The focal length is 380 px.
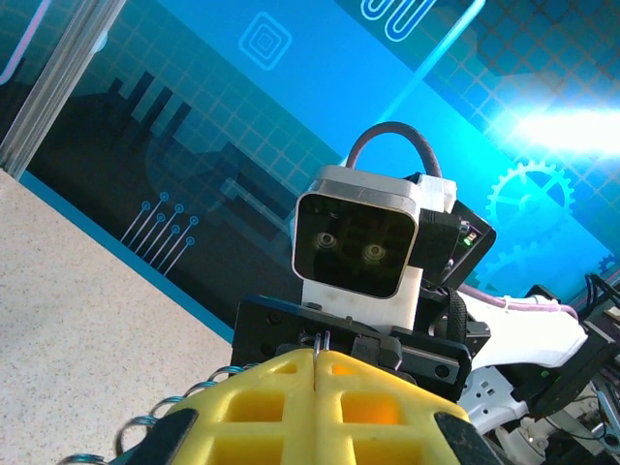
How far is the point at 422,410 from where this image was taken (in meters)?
0.06

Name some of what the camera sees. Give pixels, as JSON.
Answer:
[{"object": "chain", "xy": [139, 420]}]

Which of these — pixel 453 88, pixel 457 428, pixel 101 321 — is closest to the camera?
pixel 457 428

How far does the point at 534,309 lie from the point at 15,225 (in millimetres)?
732

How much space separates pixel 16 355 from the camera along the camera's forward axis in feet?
1.43

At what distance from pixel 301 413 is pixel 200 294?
755 millimetres

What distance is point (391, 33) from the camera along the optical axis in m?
0.64

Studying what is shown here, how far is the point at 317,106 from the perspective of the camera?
26.53 inches

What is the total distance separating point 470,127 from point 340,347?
62.1 centimetres

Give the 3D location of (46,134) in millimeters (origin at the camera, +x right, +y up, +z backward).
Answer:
(-506, 188, -716)

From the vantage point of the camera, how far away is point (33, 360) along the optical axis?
44.1 cm

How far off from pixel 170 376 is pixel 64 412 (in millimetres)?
160

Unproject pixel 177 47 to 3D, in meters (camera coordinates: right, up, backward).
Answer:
(-0.236, 0.329, -0.669)

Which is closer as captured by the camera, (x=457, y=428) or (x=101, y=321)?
(x=457, y=428)

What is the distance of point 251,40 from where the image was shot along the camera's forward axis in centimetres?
65.6

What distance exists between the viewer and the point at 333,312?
176mm

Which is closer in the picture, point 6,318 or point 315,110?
point 6,318

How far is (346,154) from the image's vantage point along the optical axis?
0.69m
